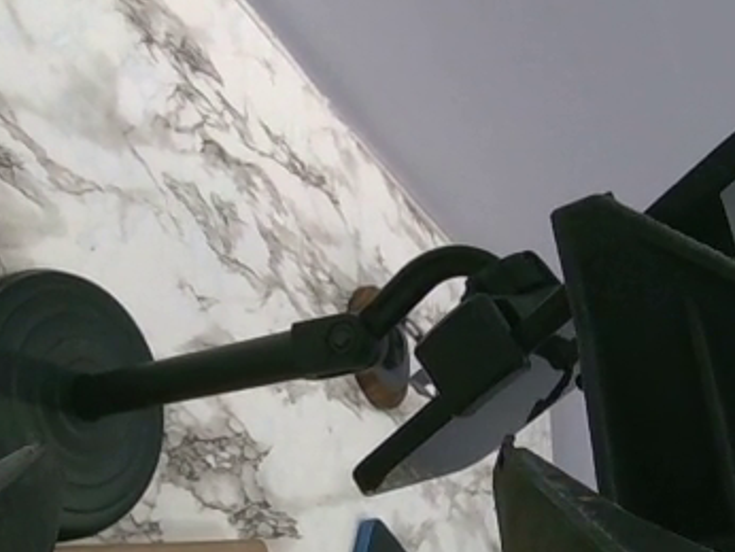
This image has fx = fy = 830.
Q: Depth order question: does pixel (215, 200) come after pixel (1, 313) going away from the camera?
A: yes
Q: How far from the camera would you say pixel (425, 213) is?
A: approx. 0.805 m
Q: Please tell me the depth of pixel (689, 491) as seen from the camera.
A: approx. 0.156 m
Q: Pixel (43, 122) or pixel (289, 168): which one is nearer the camera?
A: pixel (43, 122)
Q: what's the real distance pixel (264, 143) to pixel (689, 491)
A: approx. 0.430 m
